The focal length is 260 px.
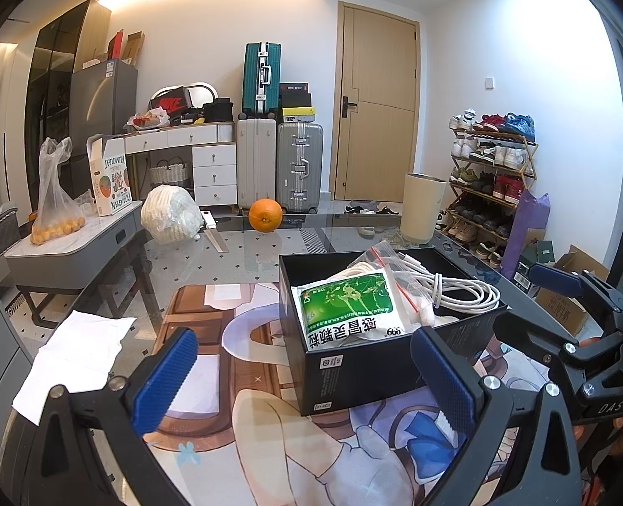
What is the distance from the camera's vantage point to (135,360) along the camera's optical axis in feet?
0.59

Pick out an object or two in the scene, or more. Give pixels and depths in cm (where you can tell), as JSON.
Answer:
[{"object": "coiled white cable", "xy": [460, 293]}, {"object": "cream cup", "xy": [422, 212], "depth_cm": 44.2}, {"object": "fruit bag", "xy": [55, 223]}, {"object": "green-and-white medicine sachet", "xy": [348, 311], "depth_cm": 17.5}, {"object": "zip bag", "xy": [383, 261], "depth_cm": 20.7}, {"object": "black open box", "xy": [348, 372], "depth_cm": 14.3}]

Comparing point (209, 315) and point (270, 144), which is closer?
point (209, 315)

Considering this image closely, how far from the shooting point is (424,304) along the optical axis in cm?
18.6

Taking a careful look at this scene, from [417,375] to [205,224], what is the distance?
47.1 cm

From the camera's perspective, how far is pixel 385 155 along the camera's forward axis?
95.62 inches

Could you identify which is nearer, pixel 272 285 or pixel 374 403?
pixel 374 403

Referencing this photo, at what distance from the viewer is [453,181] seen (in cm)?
163.5

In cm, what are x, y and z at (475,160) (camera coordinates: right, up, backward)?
(110.8, 62.2, -137.1)

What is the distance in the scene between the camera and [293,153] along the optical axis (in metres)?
1.79

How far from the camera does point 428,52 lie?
73.11 inches

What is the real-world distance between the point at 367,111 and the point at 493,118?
4.216 feet

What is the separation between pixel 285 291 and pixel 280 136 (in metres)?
1.80

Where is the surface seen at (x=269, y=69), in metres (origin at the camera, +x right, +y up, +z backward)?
(-0.306, 1.362, -1.514)

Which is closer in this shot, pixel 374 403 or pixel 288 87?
pixel 374 403

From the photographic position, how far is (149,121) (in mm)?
1479

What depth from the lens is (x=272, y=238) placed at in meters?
0.46

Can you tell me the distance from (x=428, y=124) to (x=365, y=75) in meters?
0.82
